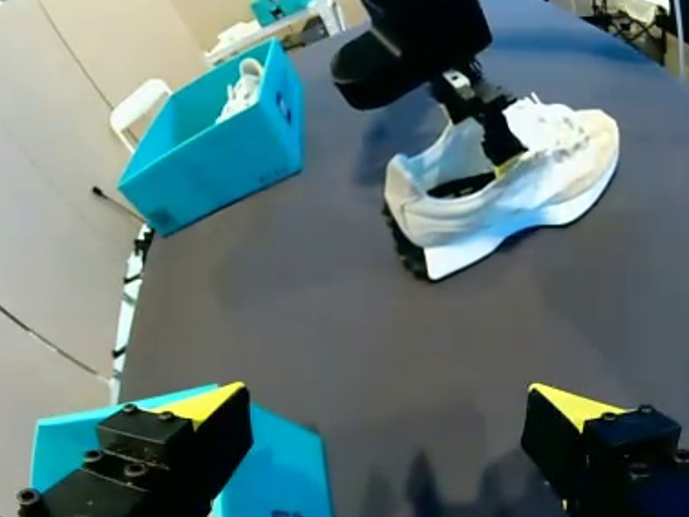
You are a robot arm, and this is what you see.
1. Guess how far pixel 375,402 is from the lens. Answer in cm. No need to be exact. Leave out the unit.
33
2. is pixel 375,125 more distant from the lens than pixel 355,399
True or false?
True
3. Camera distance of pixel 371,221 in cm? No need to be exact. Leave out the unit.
47
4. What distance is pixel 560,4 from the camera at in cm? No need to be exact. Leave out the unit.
175
